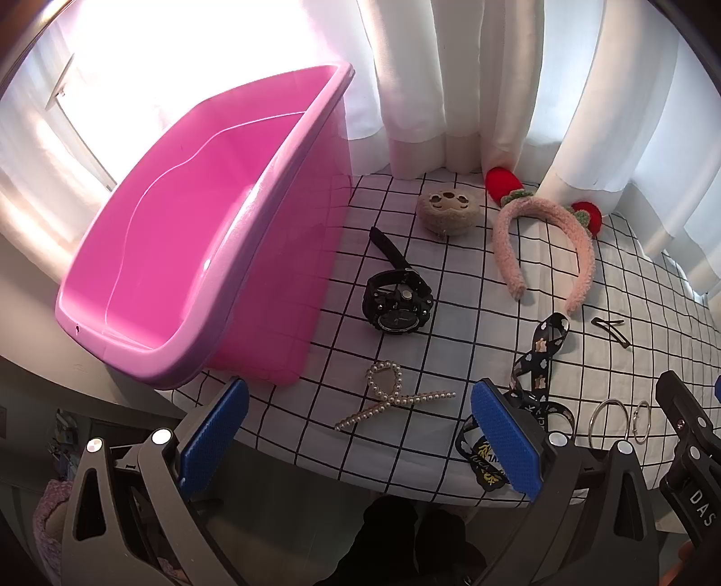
Q1. Locate a pink plastic bin with one point. Answer "unknown" if you can't see it.
A1. (189, 253)

Q2. Find a black watch. Give the pixel, then the depth in centimetres. Answer "unknown" if you can't see it.
A2. (398, 303), 24.2cm

Q3. nearer the camera? point (256, 419) or point (220, 222)
A3. Point (256, 419)

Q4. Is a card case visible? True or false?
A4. False

Q5. Check whether the camera can see a pearl hair clip. True or false?
A5. True

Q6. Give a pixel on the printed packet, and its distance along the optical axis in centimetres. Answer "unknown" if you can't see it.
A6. unknown

